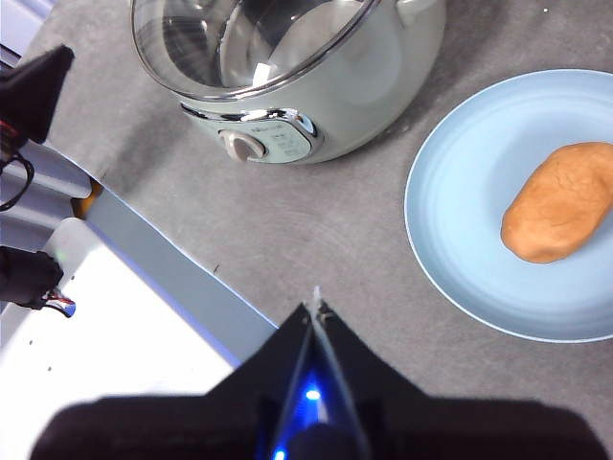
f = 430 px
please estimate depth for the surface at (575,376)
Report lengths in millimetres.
291 mm or so.
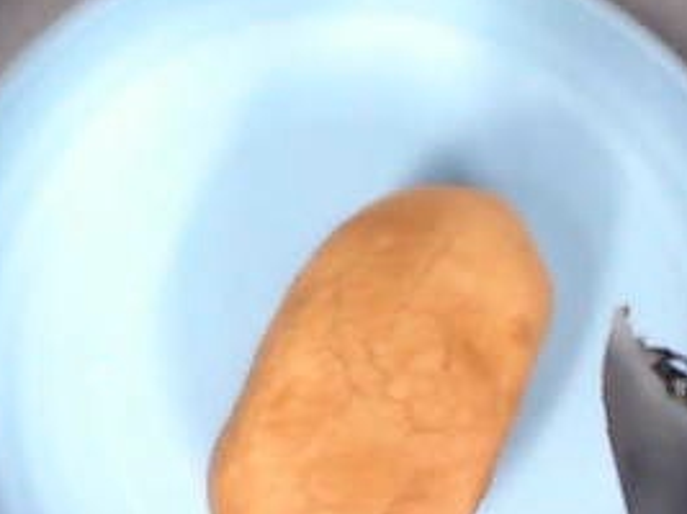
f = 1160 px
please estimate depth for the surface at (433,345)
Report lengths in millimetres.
220 mm or so.
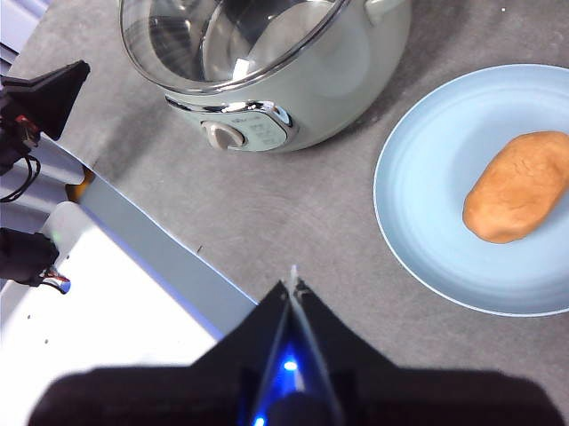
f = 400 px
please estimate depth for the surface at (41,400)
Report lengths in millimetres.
53 mm or so.
